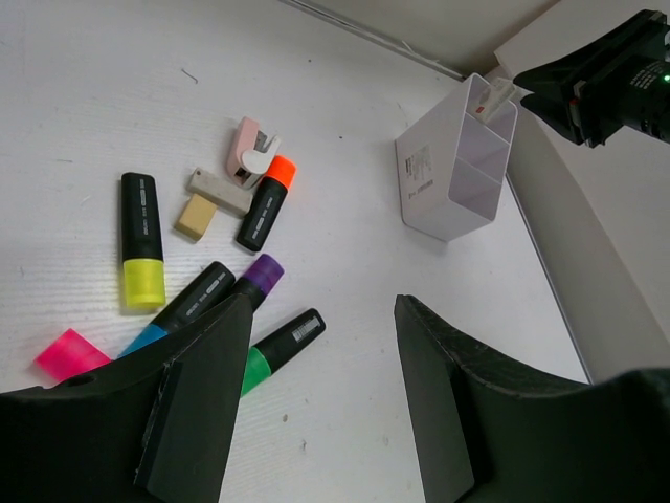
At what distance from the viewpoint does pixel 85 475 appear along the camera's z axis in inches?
2.26

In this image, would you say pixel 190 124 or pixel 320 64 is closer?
pixel 190 124

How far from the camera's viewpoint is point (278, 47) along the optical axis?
1.608 feet

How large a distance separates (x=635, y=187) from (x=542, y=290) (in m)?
0.225

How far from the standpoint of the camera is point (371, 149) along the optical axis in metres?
0.529

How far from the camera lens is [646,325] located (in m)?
0.667

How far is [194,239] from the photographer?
0.332 m

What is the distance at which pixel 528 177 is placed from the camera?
2.620 feet

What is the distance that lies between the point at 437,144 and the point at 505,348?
288 mm

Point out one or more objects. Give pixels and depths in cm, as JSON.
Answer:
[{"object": "blue marker", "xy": [194, 299], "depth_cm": 30.2}]

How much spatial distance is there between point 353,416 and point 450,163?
0.291 meters

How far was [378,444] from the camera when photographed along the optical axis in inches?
14.60

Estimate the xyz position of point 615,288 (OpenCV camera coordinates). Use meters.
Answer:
(0.478, 0.054, 0.699)

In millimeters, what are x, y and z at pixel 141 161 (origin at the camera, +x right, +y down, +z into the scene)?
(-158, -77, 329)

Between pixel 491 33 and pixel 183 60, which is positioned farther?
pixel 491 33

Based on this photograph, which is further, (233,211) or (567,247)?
(567,247)

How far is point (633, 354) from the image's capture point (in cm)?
68.5

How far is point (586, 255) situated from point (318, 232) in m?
0.560
